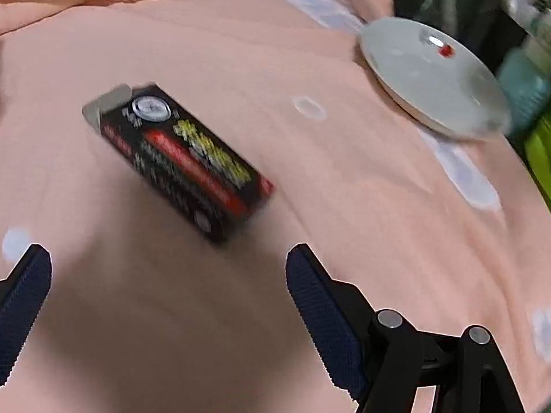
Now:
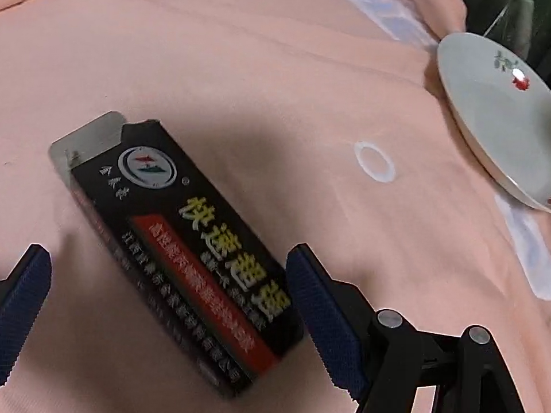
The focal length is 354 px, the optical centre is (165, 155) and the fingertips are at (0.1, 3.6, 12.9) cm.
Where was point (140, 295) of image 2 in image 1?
[151, 183]
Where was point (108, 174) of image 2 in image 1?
[127, 114]
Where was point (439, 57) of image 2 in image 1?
[362, 38]
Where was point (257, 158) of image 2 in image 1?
[222, 106]
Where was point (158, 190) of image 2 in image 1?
[159, 119]
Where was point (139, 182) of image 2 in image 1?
[146, 117]
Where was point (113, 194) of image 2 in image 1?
[131, 124]
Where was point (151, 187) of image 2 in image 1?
[154, 119]
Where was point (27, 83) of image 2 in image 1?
[57, 72]
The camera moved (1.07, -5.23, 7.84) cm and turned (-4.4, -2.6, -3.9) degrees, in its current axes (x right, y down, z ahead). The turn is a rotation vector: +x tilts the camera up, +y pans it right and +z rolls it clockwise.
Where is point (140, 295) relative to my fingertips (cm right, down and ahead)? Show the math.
Match in image 1: (151, 183)
Lens distortion: small
With the camera's turn undone = (151, 183) rotated by (4.4, 2.6, 3.9) degrees = (166, 155)
Shift in y = 155 - 295 = -140 px
Pixels from centre = 155 - 155 = 0 px
Depth = (focal length * move down - pixels from centre * move ahead) / shift = (354 * (-5.23) - 0 * 7.84) / (-140) = (-1851.42 - 0) / (-140) = -1851.42 / (-140) = 13.2 cm
Right of the camera: about -1.0 cm
Down from the camera: about 5.5 cm
Offset = (right, down, depth) - fingertips = (-1.0, 5.5, 13.2) - (0.1, 3.6, 12.9) = (-1.1, 1.9, 0.3) cm
If I closed now, would that point be between the fingertips? no
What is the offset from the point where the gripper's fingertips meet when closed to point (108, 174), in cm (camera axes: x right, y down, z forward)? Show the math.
Match in image 1: (127, 114)
Lens distortion: small
With the camera's turn undone = (127, 114) rotated by (4.4, 2.6, 3.9) degrees = (147, 84)
Shift in y = 84 - 174 = -90 px
Pixels from centre = 84 - 155 = -71 px
Depth = (focal length * move down - pixels from centre * move ahead) / shift = (354 * (-5.23) - (-71) * 7.84) / (-90) = (-1851.42 - (-556.64)) / (-90) = -1294.78 / (-90) = 14.4 cm
Right of the camera = (x - centre x) * depth / focal length = (108 - 165) * 14.4 / 354 = -2.3 cm
Down from the camera = (y - centre y) * depth / focal length = (174 - 155) * 14.4 / 354 = 0.8 cm
Offset = (right, down, depth) - fingertips = (-2.3, 0.8, 14.4) - (0.1, 3.6, 12.9) = (-2.4, -2.8, 1.5) cm
If I closed now, would that point be between the fingertips? no
